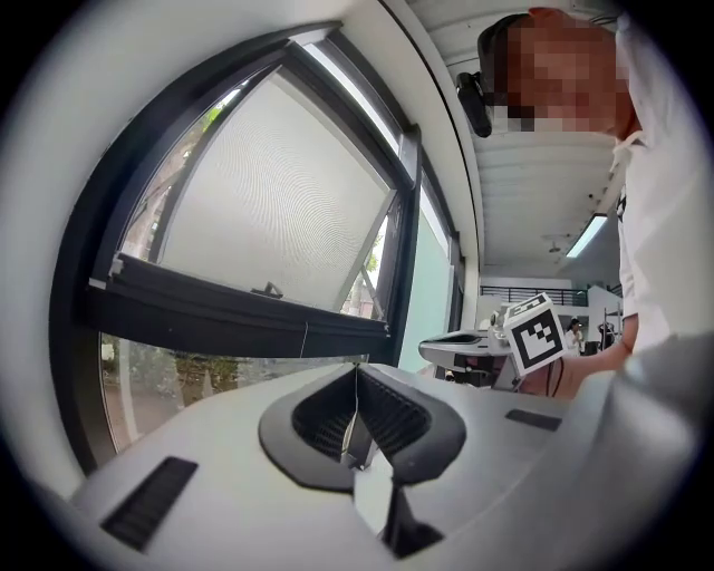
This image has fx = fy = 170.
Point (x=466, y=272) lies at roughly 10 ft from the camera.
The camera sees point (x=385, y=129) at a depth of 3 ft.
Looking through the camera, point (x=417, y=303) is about 4 ft away.
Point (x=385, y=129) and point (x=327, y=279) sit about 4 ft from each other.
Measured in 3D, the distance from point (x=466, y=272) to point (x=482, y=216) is 4 ft.
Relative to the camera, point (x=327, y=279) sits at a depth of 3 ft.
